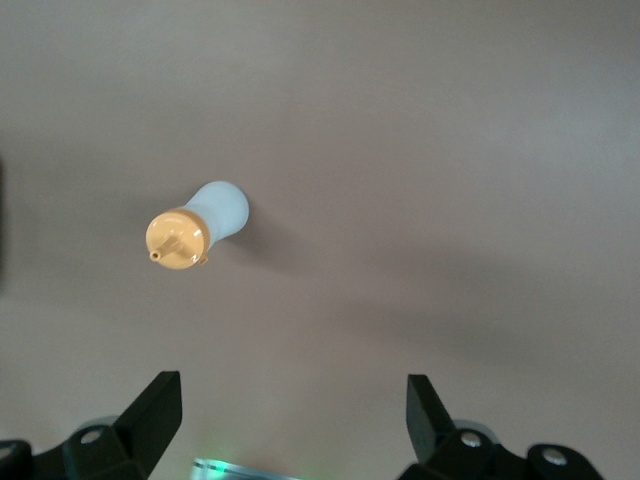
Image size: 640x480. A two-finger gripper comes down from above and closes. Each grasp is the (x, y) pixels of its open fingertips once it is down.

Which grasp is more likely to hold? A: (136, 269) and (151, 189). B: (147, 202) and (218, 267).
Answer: B

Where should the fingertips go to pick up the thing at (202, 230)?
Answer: [[156, 202], [210, 269]]

